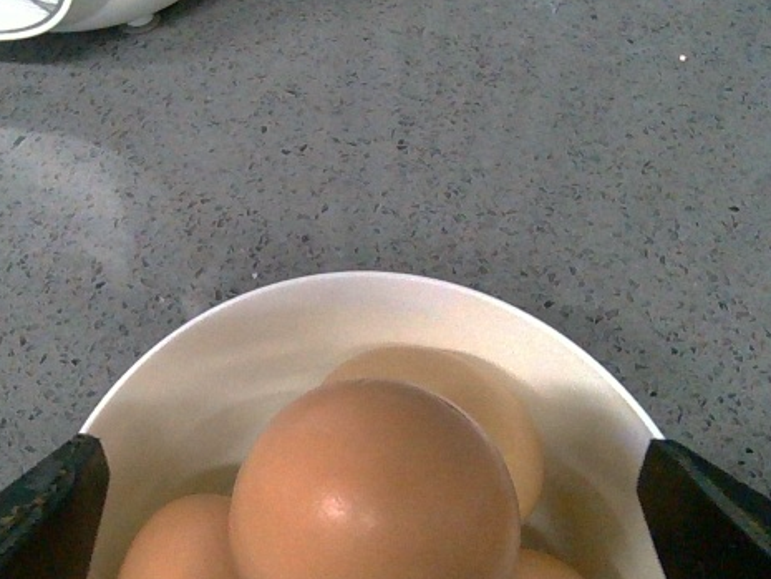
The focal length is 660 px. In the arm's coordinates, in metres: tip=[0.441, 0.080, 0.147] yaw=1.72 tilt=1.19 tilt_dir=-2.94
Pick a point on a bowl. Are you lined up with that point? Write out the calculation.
Bowl: at (179, 420)
Going straight down, the gripper lands at: (359, 456)
Gap right in the picture ≈ -0.040 m
Gap up in the picture ≈ 0.025 m
Picture right, in the arm's axes = (cos(yaw), sin(yaw)) = (cos(1.72), sin(1.72)) = (-0.149, 0.989)
Picture up, in the arm's axes = (-sin(yaw), cos(yaw)) = (-0.989, -0.149)
Move = gap right × picture right + gap up × picture up = -0.040 × (-0.149, 0.989) + 0.025 × (-0.989, -0.149) = (-0.019, -0.043) m
New position = tip + move = (0.441, 0.080) + (-0.019, -0.043) = (0.422, 0.037) m
Length of the move = √((-0.019)² + (-0.043)²) = 0.047 m
Lined up (within 0.02 m)? 0.047 ≥ 0.02, so no
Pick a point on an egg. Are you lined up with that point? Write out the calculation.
Egg: at (375, 520)
Going straight down, the gripper lands at: (359, 456)
Gap right in the picture ≈ 0.002 m
Gap up in the picture ≈ -0.014 m
Picture right, in the arm's axes = (cos(yaw), sin(yaw)) = (cos(1.72), sin(1.72)) = (-0.149, 0.989)
Picture up, in the arm's axes = (-sin(yaw), cos(yaw)) = (-0.989, -0.149)
Move = gap right × picture right + gap up × picture up = 0.002 × (-0.149, 0.989) + (-0.014) × (-0.989, -0.149) = (0.014, 0.004) m
New position = tip + move = (0.441, 0.080) + (0.014, 0.004) = (0.455, 0.084) m
Length of the move = √(0.014² + 0.004²) = 0.015 m
Lined up (within 0.02 m)? 0.015 < 0.02, so yes
